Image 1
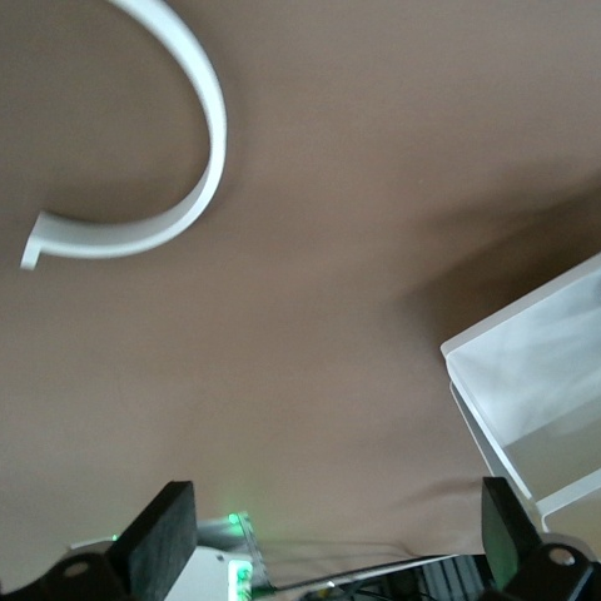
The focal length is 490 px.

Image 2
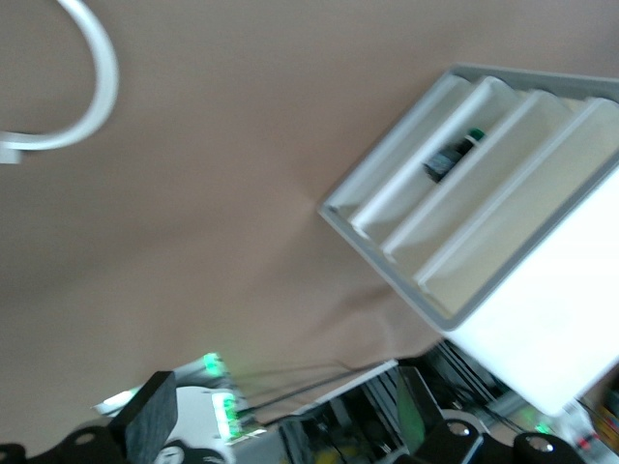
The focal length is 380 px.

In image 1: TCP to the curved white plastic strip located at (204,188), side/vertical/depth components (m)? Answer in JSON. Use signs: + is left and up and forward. {"left_m": 0.09, "up_m": 0.12, "forward_m": 0.14}
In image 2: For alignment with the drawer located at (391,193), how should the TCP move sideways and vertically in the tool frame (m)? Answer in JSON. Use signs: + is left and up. {"left_m": -0.11, "up_m": 0.09}
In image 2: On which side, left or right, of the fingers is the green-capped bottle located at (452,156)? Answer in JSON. {"result": "right"}
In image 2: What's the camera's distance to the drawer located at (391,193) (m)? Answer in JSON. {"result_m": 0.48}
